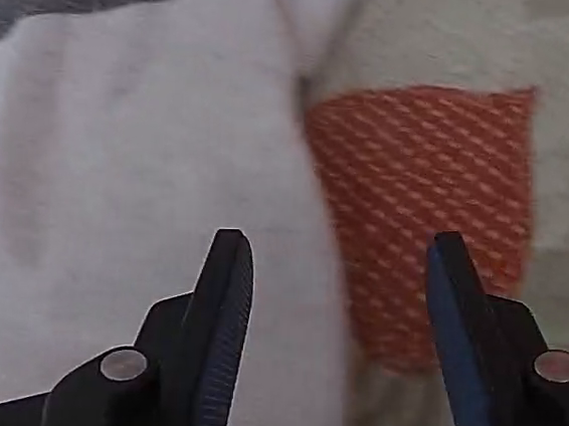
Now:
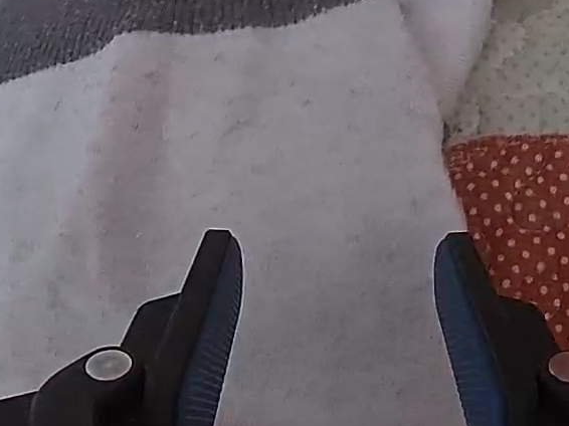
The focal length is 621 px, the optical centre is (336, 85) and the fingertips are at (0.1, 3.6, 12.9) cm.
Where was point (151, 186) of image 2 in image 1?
[44, 152]
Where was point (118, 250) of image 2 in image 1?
[15, 211]
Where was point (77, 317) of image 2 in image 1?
out of view
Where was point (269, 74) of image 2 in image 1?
[149, 45]
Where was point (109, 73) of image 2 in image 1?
[13, 54]
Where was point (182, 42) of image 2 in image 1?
[77, 21]
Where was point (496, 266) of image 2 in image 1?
[362, 212]
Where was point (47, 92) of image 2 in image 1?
out of view
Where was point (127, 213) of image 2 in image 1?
[23, 177]
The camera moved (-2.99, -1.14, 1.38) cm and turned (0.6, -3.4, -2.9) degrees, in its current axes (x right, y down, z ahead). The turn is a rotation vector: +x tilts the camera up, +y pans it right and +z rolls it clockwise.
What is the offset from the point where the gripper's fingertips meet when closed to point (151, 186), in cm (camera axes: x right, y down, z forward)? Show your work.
In image 1: (44, 152)
Lens distortion: too large to triangulate
Depth ≈ 18.2 cm
Right of the camera ≈ -5.7 cm
Down from the camera ≈ 3.1 cm
Offset = (right, down, depth) − fingertips = (-5.7, 3.1, 18.2) − (0.1, 3.6, 12.9) = (-5.8, -0.5, 5.3) cm
Between the fingers? no
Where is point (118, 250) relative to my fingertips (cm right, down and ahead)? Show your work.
In image 1: (15, 211)
Lens distortion: too large to triangulate
Depth ≈ 16.8 cm
Right of the camera ≈ -6.3 cm
Down from the camera ≈ 4.8 cm
Offset = (right, down, depth) − fingertips = (-6.3, 4.8, 16.8) − (0.1, 3.6, 12.9) = (-6.4, 1.2, 3.9) cm
Between the fingers? no
